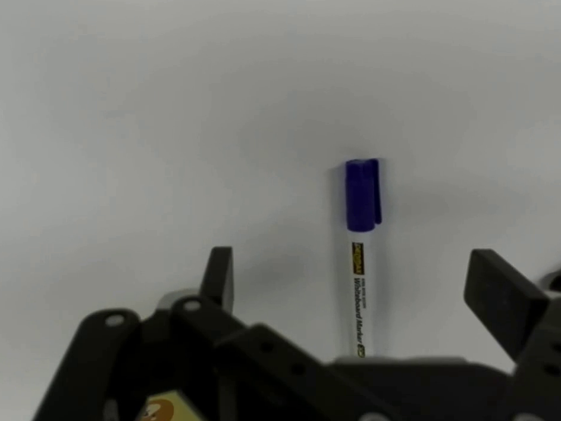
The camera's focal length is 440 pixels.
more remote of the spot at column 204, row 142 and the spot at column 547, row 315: The spot at column 204, row 142.
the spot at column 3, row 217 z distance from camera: 24.2 cm.
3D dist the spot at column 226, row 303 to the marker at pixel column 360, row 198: 12.2 cm.
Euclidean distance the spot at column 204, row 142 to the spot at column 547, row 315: 17.5 cm.
